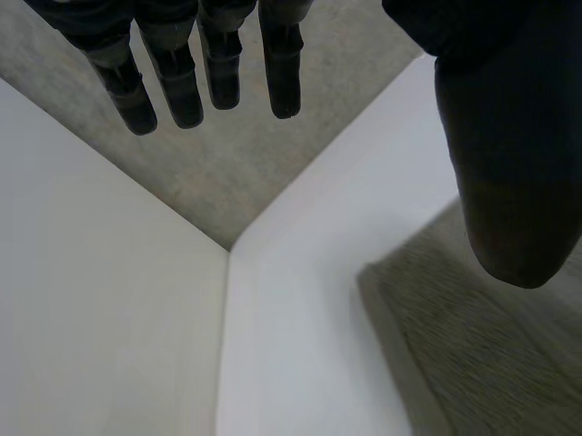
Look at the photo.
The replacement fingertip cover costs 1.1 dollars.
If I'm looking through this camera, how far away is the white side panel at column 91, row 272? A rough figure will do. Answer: 37 centimetres
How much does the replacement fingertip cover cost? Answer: The replacement fingertip cover costs 1.1 dollars.
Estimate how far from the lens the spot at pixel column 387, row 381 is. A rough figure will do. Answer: 22 centimetres
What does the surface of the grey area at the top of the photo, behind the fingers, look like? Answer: It has a mottled, cloudy look with uneven patches of grey.
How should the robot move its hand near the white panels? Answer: Move slowly and keep the fingers from knocking or scraping the panels.
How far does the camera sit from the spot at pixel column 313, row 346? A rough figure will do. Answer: 30 centimetres
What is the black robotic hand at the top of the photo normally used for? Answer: Gripping and handling objects
